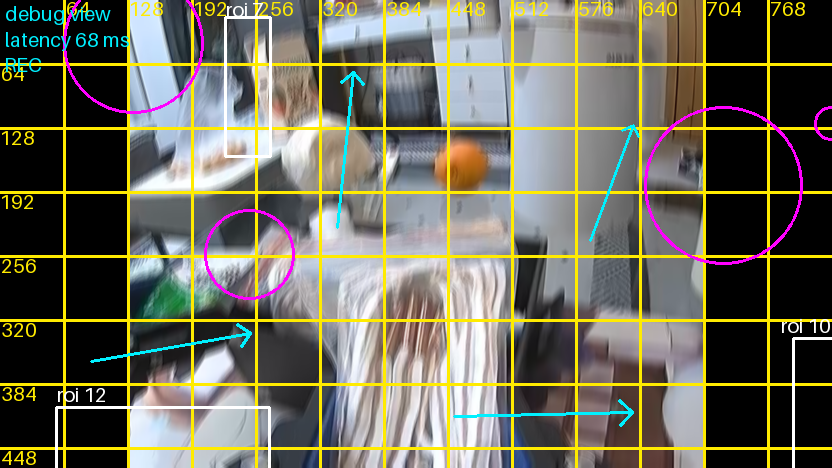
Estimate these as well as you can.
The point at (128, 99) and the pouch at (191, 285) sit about 147.4 inches from each other.
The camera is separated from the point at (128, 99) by 109.8 inches.
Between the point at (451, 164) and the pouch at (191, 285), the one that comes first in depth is the pouch at (191, 285).
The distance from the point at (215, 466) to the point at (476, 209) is 14.5 inches.
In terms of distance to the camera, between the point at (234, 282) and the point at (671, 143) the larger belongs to the point at (671, 143).
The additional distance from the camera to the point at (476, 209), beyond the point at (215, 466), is 10.3 inches.
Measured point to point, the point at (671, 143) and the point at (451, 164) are 82.1 inches apart.
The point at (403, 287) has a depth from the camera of 5.0 inches.
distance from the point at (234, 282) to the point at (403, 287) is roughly 3.3 inches
